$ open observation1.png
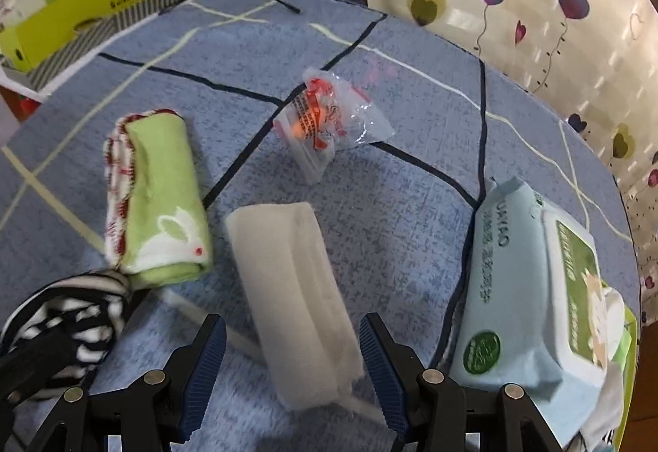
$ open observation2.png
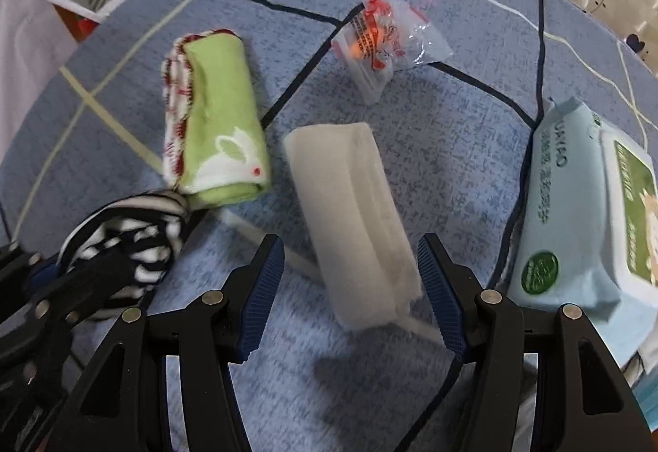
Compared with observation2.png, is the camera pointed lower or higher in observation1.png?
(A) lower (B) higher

B

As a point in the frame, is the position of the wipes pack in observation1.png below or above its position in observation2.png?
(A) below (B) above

A

